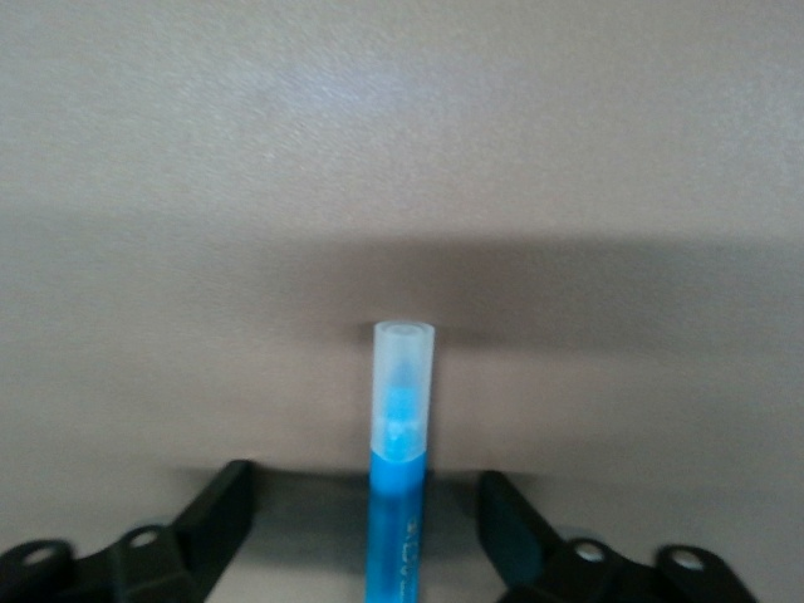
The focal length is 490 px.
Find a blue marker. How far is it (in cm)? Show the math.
Pixel: (403, 344)
Endpoints: (371, 461), (425, 463)
Span in the image = sqrt((425 - 371)**2 + (463 - 461)**2) = 54 px
Real span ~ 1.5 cm
Distance = focal length * real span / span in the image = 490 * 1.5 / 54 = 13.6 cm
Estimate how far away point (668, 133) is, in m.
0.120
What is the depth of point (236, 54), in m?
0.123
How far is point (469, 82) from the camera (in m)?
0.121
